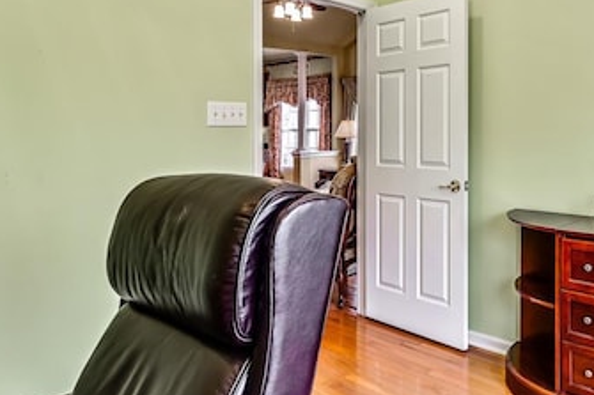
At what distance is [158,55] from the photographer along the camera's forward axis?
98.6 inches

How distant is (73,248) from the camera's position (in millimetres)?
2396

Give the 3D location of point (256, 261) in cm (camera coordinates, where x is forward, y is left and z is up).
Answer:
(99, 6, -11)

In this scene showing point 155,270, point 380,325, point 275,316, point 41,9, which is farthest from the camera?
point 380,325

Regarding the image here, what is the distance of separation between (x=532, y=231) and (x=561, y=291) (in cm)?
53

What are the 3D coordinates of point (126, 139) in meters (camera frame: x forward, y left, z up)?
(2.46, 0.69, 0.26)

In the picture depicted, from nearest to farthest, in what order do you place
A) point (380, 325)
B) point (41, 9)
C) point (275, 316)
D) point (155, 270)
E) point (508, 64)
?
point (275, 316), point (155, 270), point (41, 9), point (508, 64), point (380, 325)

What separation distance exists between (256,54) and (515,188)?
59.3 inches

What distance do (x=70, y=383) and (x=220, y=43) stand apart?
1559mm

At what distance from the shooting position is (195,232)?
1.12 metres

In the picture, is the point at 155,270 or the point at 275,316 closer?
the point at 275,316

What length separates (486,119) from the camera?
2.79 meters

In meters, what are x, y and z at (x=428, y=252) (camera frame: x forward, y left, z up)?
(2.98, -0.73, -0.30)

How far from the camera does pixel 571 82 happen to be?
2.39m

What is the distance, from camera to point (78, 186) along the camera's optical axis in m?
2.37

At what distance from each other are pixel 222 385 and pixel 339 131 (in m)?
6.92

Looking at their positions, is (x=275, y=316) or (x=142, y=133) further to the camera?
(x=142, y=133)

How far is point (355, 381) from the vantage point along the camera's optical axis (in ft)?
8.77

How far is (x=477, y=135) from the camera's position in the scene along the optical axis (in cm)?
284

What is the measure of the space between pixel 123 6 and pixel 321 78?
6676 mm

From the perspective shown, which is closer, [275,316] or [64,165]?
[275,316]

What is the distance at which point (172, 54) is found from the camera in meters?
2.54

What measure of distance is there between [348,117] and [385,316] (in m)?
5.18
